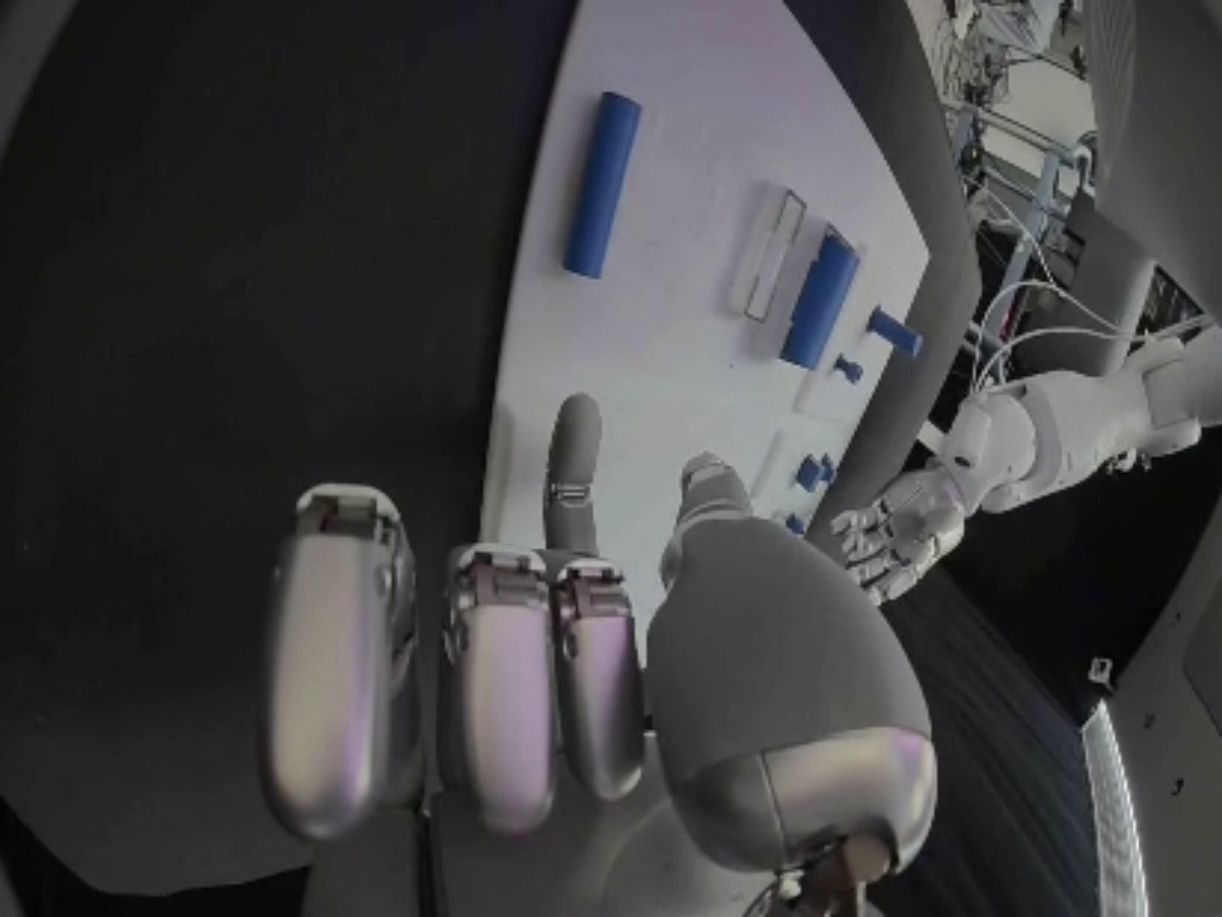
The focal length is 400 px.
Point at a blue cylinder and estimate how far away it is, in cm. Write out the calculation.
Pixel: (615, 123)
Opposite edges: (580, 275), (623, 96)
Size in pixels = sqrt((623 - 580)**2 + (275 - 96)**2) = 184 px
Real size ~ 5.0 cm
Depth = focal length * real size / size in pixels = 400 * 5.0 / 184 = 10.9 cm
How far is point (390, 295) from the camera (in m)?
0.105
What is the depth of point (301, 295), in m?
0.087
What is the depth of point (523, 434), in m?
0.158
